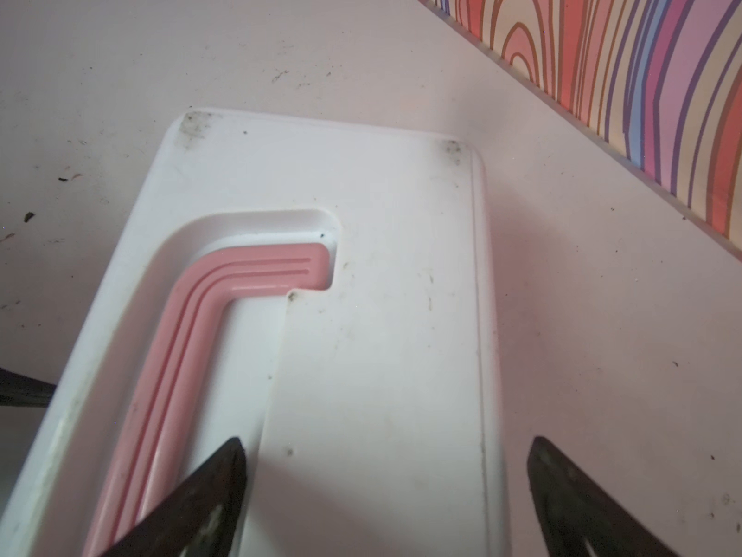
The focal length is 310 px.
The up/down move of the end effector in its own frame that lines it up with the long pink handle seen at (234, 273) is 38 millimetres up.
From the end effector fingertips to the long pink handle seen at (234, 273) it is 75 millimetres.
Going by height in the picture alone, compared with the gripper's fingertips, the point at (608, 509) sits lower.
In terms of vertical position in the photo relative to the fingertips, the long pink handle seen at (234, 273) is further up.
